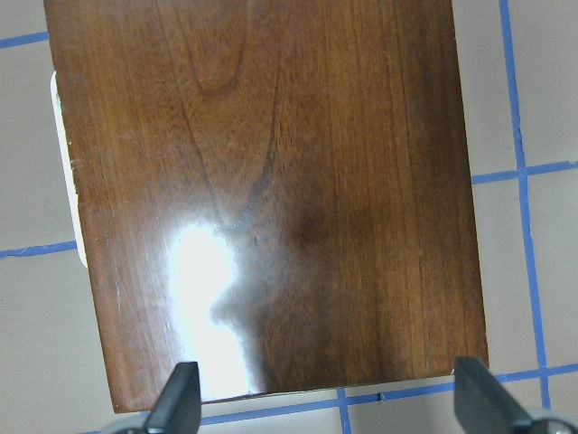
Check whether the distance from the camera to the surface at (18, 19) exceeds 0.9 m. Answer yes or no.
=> no
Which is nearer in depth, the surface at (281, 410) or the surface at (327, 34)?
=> The nearer one is the surface at (327, 34).
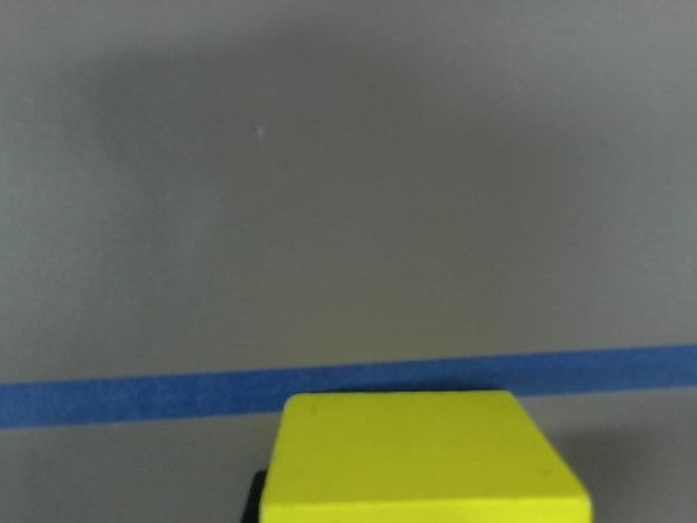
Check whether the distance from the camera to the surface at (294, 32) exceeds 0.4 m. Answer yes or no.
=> no
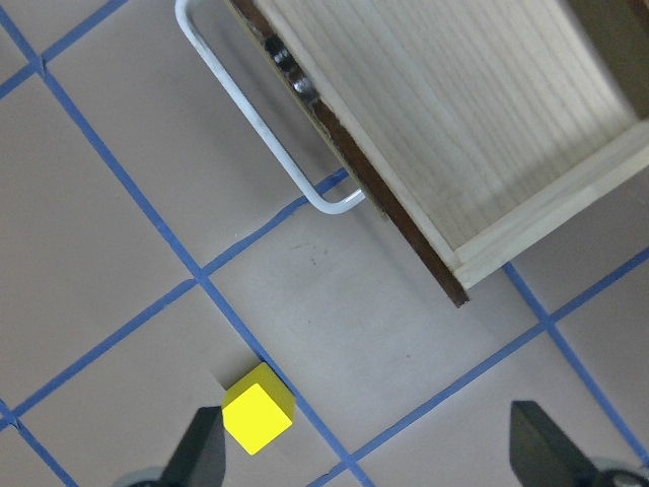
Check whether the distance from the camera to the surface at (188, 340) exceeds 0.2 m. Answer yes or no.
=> yes
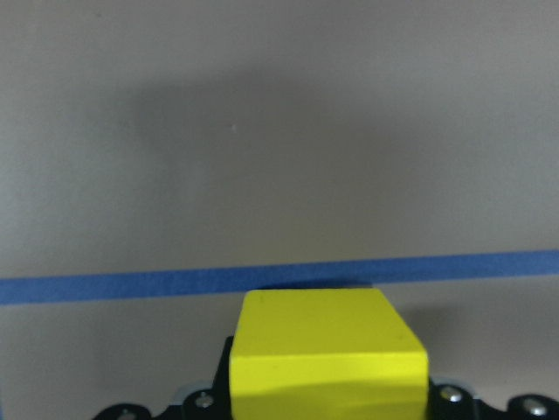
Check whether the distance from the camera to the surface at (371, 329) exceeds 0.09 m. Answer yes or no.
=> yes
